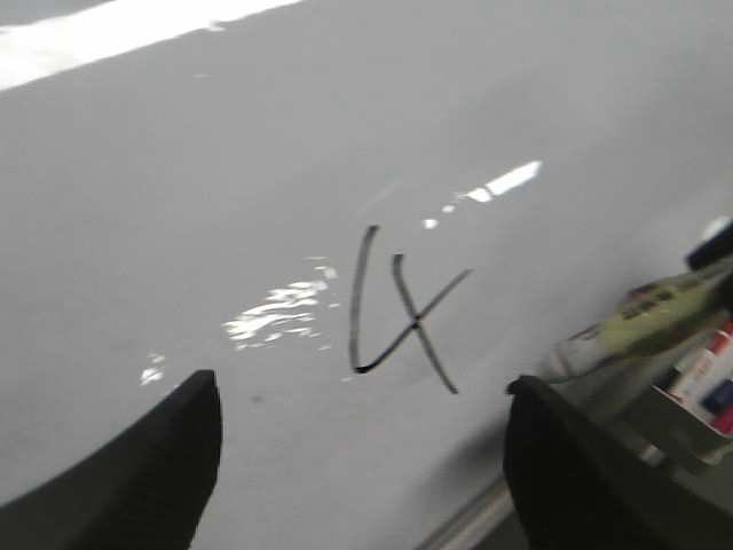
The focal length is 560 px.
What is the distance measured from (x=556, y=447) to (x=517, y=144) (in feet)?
0.748

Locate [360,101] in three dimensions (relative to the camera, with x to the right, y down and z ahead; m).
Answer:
(-0.003, -0.069, 0.259)

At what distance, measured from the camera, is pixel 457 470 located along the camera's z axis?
10.44 inches

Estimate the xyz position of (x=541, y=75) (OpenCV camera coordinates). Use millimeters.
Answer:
(93, -95, 305)

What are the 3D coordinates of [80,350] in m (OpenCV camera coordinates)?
(-0.103, 0.035, 0.205)

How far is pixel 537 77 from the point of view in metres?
0.303

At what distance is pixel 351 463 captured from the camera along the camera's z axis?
0.242 m

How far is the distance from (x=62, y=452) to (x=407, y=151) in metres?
0.185

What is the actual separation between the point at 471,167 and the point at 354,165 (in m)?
0.064

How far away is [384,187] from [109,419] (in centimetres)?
14.7

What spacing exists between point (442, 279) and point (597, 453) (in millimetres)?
186

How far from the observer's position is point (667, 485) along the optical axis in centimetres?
7.6

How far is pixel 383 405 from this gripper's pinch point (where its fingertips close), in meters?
0.139

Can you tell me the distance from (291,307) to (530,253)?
13.2cm

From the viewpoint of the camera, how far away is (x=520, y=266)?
29.0 cm

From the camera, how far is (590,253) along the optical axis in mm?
312

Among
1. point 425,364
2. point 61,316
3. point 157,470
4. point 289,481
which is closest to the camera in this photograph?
point 157,470

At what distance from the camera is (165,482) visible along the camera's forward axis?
83 mm

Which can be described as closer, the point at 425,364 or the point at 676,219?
the point at 425,364

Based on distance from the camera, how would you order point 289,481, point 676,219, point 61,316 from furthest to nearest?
point 676,219 → point 289,481 → point 61,316

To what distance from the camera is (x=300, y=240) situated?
24.2cm

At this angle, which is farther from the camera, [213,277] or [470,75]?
[470,75]

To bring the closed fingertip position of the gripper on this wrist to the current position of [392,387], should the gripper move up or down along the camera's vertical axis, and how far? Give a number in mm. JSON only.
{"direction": "down", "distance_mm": 28}

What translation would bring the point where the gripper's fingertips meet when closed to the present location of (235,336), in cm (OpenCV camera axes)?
(-5.3, 0.1, 11.1)

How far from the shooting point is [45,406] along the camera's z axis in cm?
19.8

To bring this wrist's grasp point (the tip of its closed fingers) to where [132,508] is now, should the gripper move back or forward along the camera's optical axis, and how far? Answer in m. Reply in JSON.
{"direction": "back", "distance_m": 0.045}

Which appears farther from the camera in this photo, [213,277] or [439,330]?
[439,330]
